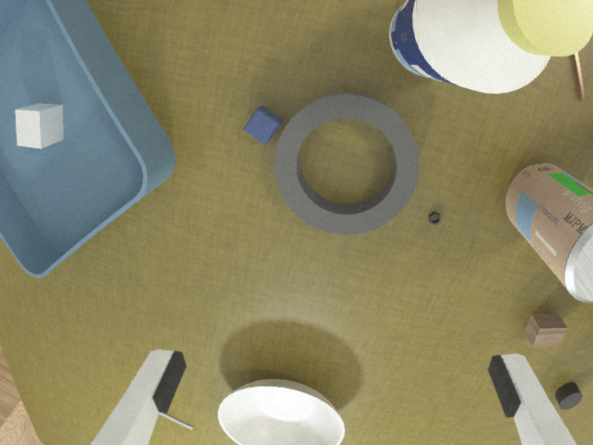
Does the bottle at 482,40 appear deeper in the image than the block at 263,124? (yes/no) No
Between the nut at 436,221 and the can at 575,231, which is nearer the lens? The can
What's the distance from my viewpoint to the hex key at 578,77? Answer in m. 0.244 metres
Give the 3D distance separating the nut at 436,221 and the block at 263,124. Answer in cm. 16.5 centimetres
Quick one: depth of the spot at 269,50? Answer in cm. 28.1 centimetres
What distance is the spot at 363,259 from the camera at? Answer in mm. 343 millimetres
